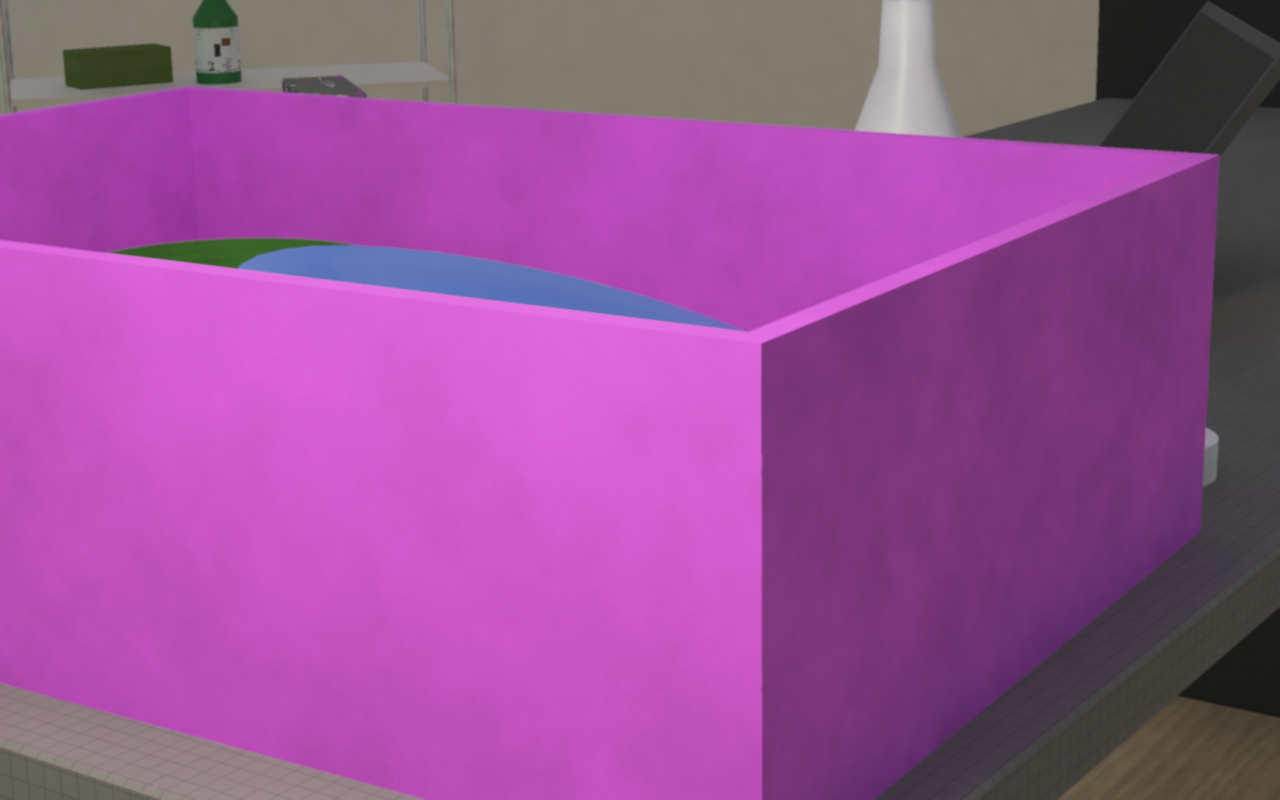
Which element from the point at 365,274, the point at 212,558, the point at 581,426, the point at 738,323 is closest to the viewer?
the point at 581,426

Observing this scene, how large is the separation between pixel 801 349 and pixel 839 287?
41.2cm

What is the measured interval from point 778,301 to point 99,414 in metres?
0.40

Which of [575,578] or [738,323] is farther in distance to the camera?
[738,323]

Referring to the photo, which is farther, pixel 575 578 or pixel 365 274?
pixel 365 274

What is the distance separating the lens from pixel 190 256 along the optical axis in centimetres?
119.0

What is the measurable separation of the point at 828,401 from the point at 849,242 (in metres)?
0.39

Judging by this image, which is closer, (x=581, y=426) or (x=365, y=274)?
(x=581, y=426)

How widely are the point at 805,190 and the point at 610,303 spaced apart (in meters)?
0.13

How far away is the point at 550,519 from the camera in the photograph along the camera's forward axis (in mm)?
681

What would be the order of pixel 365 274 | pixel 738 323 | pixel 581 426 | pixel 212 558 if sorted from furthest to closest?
pixel 738 323 → pixel 365 274 → pixel 212 558 → pixel 581 426

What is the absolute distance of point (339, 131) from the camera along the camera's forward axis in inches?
47.20

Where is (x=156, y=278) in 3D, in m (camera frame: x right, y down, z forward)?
(-0.163, -0.041, 0.749)

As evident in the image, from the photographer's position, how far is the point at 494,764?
71.6 centimetres

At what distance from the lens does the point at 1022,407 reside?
2.615 feet

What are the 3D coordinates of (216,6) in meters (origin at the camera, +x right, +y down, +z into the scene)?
(-0.543, -0.505, 2.844)

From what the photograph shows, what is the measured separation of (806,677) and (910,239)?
394mm

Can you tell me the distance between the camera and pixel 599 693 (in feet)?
2.25

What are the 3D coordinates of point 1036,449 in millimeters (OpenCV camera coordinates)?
(146, 18, 814)

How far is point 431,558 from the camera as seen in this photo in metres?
0.71

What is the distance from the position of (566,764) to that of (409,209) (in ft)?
1.77

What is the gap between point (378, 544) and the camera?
0.72m

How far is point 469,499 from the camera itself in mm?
696
